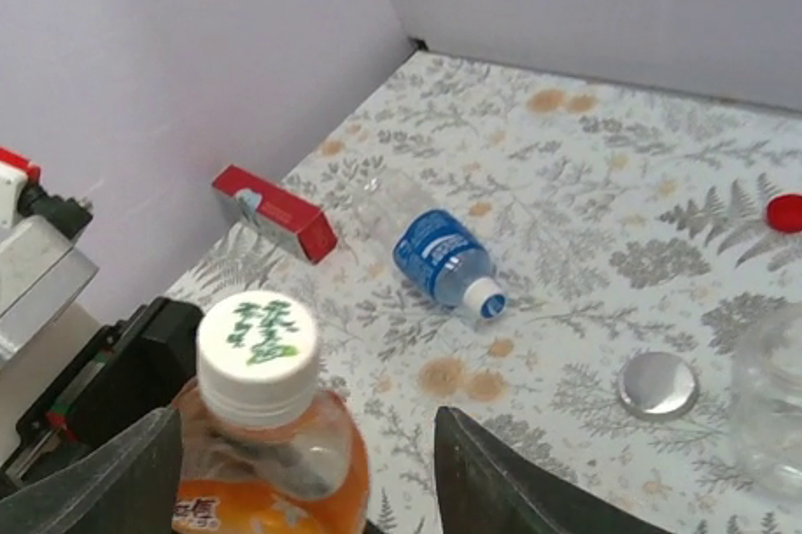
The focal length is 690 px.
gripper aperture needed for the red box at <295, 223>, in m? 0.05 m
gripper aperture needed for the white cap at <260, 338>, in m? 0.03 m
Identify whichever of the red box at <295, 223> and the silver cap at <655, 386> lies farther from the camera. The red box
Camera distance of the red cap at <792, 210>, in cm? 52 cm
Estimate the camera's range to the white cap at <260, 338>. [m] 0.16 m
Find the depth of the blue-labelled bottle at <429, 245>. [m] 0.60 m
